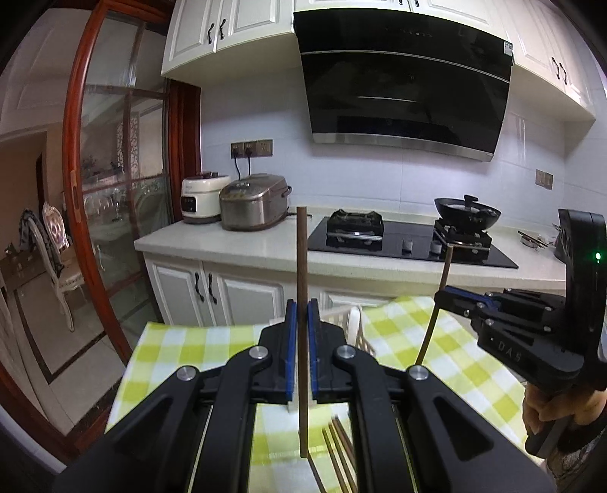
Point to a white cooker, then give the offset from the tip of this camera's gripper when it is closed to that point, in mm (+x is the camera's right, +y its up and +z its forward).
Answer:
(200, 199), offset (-475, 268, 871)

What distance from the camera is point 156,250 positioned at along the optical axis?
0.833m

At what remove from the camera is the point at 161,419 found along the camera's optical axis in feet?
0.144

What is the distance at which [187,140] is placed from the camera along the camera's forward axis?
1.203 metres

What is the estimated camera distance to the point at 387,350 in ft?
1.465

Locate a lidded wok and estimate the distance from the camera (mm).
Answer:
(468, 212), 665 mm

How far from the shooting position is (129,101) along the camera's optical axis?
0.765 meters

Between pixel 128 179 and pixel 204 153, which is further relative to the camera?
pixel 204 153

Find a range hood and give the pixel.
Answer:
(406, 83)

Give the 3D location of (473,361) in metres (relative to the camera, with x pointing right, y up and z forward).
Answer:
(0.375, -0.246, 0.371)

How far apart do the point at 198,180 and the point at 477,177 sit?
140.4cm

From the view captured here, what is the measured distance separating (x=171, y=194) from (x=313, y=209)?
0.869 metres

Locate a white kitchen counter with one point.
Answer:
(227, 242)

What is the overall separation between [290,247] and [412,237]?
0.471 meters

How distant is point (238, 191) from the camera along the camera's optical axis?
892 millimetres

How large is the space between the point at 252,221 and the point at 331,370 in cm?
87.6

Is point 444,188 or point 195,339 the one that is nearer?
point 195,339

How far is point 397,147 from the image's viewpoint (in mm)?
1000

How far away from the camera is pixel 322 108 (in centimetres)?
86.9

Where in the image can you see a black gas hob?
(401,242)

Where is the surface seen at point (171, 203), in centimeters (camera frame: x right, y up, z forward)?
(-81.4, 28.4, 126.7)

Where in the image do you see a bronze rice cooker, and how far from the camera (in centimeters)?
[254, 202], 88.8 centimeters

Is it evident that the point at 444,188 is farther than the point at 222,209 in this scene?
Yes
